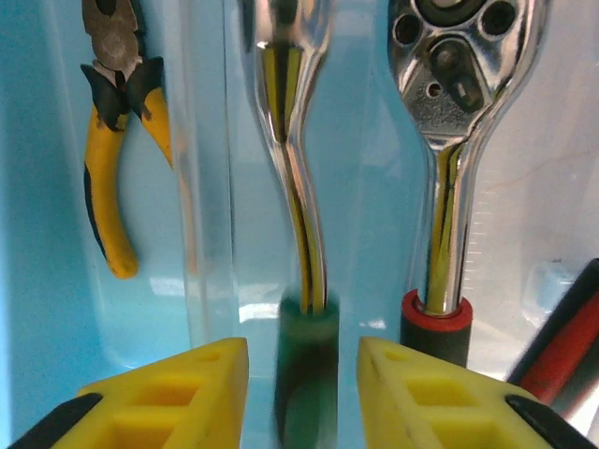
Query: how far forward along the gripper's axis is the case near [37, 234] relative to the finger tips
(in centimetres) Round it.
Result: approximately 7 centimetres
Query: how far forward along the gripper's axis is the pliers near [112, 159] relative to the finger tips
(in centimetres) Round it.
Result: approximately 9 centimetres
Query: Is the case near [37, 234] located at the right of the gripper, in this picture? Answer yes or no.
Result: no
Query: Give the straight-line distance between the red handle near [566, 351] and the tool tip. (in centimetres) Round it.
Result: approximately 7 centimetres
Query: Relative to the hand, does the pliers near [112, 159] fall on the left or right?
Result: left
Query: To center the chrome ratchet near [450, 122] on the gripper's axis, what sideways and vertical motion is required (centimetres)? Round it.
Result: right 3 centimetres, then up 6 centimetres
